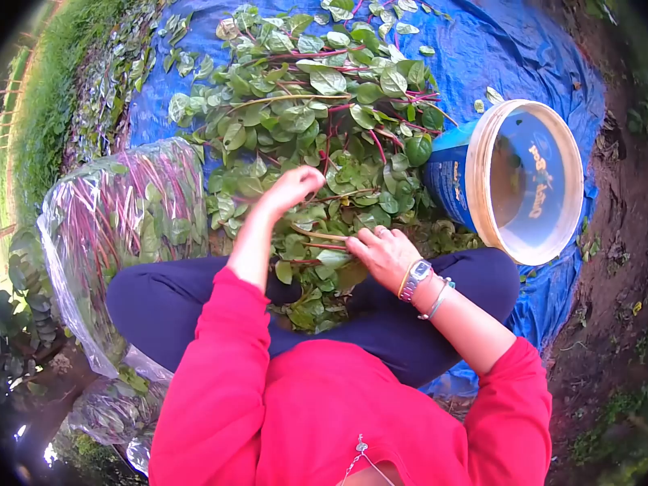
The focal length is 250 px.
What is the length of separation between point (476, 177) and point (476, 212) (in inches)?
2.23

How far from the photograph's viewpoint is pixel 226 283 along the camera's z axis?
31.6cm

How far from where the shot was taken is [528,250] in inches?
14.32

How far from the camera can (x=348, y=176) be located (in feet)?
1.767

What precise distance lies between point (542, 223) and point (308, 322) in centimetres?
66.3

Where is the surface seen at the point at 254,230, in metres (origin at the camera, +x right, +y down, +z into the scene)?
(-0.100, -0.019, 0.353)

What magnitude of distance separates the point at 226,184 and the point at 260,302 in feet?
1.206

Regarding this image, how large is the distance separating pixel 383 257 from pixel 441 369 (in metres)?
0.697

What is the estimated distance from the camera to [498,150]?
1.552 ft

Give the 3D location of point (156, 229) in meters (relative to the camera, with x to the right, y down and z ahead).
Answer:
(-0.313, -0.027, 0.388)

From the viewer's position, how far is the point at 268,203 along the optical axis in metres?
0.368

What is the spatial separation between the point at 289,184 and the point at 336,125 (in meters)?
0.205

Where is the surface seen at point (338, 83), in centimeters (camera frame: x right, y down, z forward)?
(2.6, -33.1, 43.8)

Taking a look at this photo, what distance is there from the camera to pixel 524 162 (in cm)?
46.0

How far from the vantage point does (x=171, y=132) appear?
545 mm

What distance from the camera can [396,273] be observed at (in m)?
0.333

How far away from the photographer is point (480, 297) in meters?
0.300
